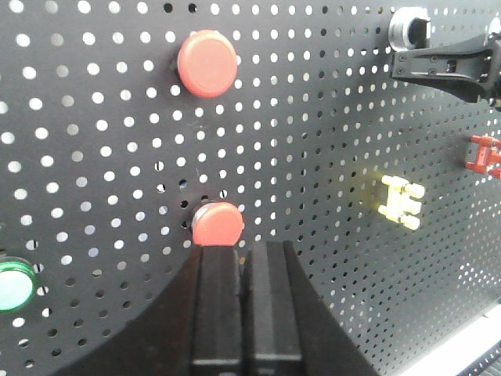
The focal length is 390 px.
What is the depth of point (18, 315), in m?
0.233
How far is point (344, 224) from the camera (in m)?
0.376
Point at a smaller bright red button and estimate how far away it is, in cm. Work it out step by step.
Location: (207, 55)
Opposite edges: (207, 30), (207, 97)
Apparent size = 97 - 30 = 67 px
Physical size: about 3.9 cm
Distance = focal length * physical size / apparent size = 390 * 3.9 / 67 = 22.7 cm
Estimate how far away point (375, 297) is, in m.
0.445
